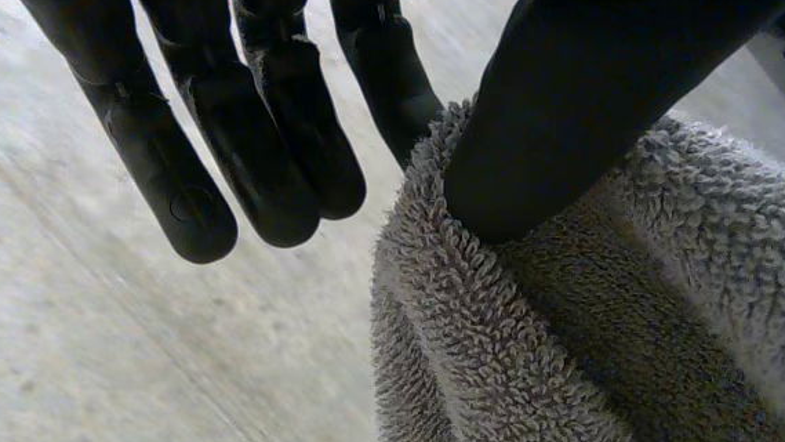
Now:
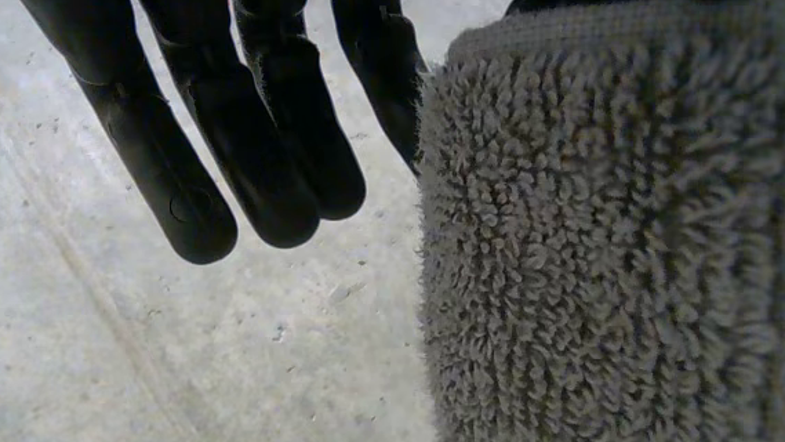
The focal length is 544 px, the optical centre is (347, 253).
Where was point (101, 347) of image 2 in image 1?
out of view
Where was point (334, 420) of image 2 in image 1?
[273, 258]
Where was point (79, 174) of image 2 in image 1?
out of view
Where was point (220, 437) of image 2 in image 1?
[151, 284]
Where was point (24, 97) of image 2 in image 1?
out of view
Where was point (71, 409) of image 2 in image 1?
out of view
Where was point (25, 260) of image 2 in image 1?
out of view
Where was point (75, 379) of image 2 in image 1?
out of view
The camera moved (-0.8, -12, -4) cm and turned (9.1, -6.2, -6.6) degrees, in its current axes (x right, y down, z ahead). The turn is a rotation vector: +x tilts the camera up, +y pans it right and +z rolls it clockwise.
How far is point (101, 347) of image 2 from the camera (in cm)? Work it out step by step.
Match in image 1: out of view, so can't triangulate
Estimated depth ~ 70.0 cm
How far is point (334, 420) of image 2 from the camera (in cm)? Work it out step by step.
Match in image 1: (273, 258)
Lens distortion: small
Without the rotation = (273, 258) rotated by (-9.1, 6.2, 6.6) degrees = (327, 339)
Parallax in y = 339 - 420 = -81 px
Pixels from centre = 339 - 253 = 86 px
Depth = (focal length * move down - pixels from centre * move ahead) / parallax = (544 * (-12) - 86 * (-4)) / (-81) = (-6528 - (-344)) / (-81) = -6184 / (-81) = 76.3 cm
